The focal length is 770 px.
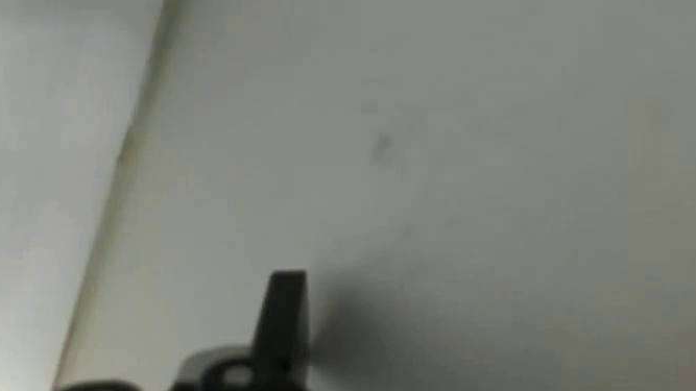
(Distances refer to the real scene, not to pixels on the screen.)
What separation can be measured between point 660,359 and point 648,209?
2.7 cm

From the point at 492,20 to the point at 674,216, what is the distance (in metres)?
0.052

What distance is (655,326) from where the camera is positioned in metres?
0.136

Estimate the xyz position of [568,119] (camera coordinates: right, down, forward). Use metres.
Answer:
(0.042, -0.014, 0.144)

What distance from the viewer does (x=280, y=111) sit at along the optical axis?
188 millimetres

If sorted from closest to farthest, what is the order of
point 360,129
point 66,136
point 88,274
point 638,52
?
1. point 638,52
2. point 360,129
3. point 66,136
4. point 88,274

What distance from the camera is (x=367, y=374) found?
16.9cm

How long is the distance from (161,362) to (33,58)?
87mm

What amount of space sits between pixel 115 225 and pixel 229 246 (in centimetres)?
4.8

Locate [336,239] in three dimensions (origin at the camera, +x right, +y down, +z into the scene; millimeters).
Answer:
(-3, 10, 176)

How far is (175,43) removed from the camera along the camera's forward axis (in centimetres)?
21.2

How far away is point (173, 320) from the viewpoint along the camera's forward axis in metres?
0.210

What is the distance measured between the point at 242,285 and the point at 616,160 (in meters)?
0.098

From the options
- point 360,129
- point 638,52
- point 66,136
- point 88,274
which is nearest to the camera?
point 638,52

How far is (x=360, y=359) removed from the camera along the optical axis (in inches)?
6.68

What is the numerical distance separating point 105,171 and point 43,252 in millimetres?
29

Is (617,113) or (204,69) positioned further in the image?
(204,69)

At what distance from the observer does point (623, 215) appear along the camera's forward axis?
0.455ft

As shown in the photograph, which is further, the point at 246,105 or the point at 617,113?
the point at 246,105

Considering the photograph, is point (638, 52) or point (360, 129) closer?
point (638, 52)

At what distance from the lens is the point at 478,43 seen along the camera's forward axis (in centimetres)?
15.5

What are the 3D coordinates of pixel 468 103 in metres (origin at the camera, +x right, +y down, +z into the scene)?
(0.025, -0.019, 0.156)

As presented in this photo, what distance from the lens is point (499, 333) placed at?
15.1cm
